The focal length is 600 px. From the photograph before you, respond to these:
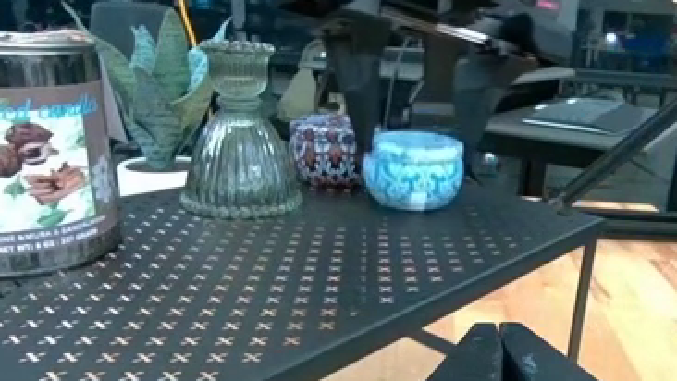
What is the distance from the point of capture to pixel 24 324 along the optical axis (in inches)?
8.81

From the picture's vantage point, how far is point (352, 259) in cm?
28.7

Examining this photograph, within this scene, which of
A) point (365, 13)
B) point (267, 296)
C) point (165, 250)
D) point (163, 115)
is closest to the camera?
point (267, 296)

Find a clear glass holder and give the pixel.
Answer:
[239,143]

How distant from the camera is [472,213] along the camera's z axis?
1.172 ft

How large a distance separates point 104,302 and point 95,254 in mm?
48

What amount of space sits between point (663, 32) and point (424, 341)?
3316mm

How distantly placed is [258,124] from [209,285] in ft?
0.413

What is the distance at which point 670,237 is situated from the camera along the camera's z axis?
712 mm

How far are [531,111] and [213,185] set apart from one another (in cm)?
97.9

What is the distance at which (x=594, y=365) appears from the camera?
434 mm

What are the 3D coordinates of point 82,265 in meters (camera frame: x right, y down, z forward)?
(-0.110, 0.034, 0.279)

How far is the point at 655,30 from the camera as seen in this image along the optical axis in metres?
3.130

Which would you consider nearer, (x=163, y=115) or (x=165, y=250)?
(x=165, y=250)

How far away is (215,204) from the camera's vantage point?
13.70 inches

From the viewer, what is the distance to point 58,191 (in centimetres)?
26.4

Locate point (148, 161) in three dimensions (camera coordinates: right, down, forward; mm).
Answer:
(-209, -30, 725)

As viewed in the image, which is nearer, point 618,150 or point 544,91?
point 618,150
